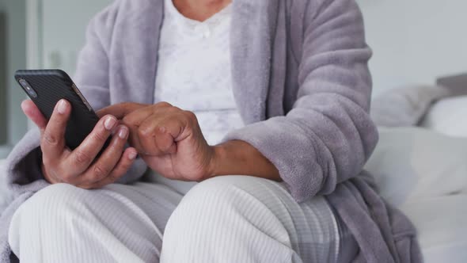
1. 2 meters: is the surface at column 277, row 124 farther than that from the camera?
No.
2. Which sits further from the lens, the surface at column 194, row 78 or the surface at column 67, row 225? Use a full sentence.
Between the surface at column 194, row 78 and the surface at column 67, row 225, the one that lies farther from the camera is the surface at column 194, row 78.
3. The surface at column 277, row 124 from the smartphone at column 53, row 93, distance in metres? Use a full sentence.
A string stretched from the surface at column 277, row 124 to the smartphone at column 53, row 93 would measure 0.282 meters.
